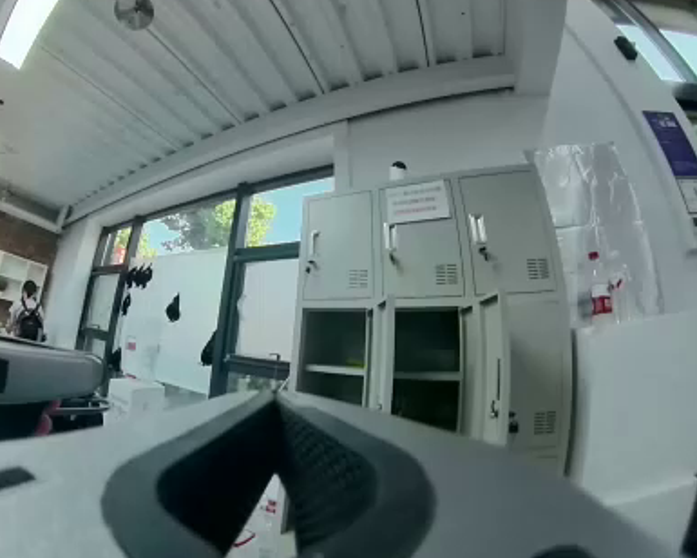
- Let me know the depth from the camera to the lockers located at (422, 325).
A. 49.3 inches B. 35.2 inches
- A
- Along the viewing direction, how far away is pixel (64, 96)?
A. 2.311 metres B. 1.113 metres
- B
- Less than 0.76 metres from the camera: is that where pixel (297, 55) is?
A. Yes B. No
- B
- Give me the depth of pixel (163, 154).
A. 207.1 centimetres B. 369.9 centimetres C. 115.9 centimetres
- A
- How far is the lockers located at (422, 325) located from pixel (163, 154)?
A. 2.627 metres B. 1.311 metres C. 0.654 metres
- A
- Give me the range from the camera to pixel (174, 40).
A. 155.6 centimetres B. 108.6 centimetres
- B
